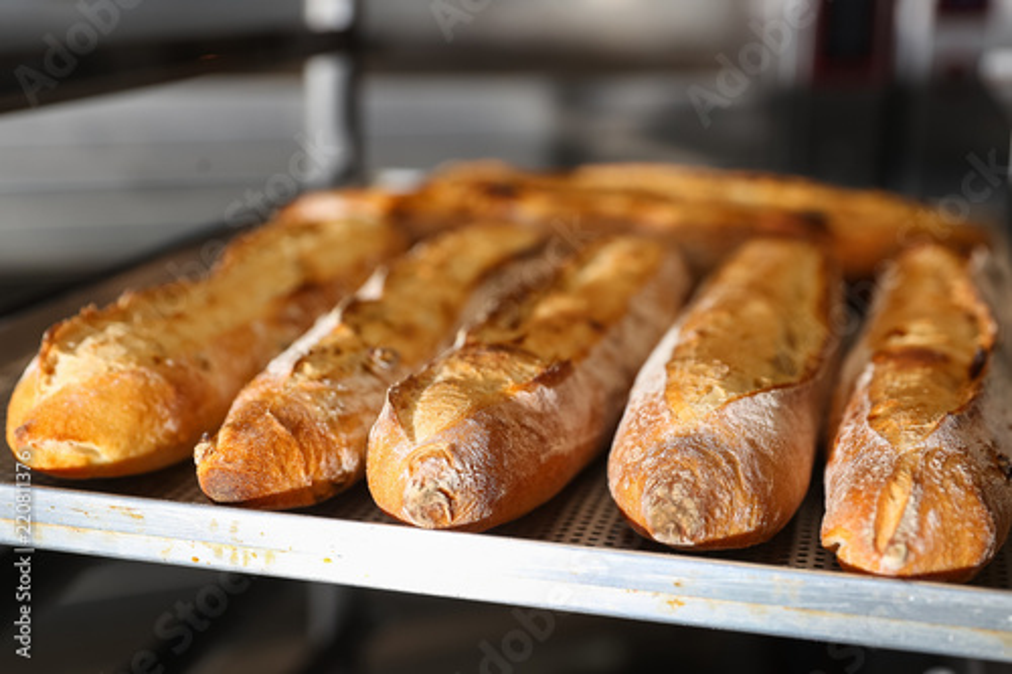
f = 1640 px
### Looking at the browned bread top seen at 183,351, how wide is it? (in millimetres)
around 75 millimetres

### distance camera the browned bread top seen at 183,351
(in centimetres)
around 83.0 centimetres

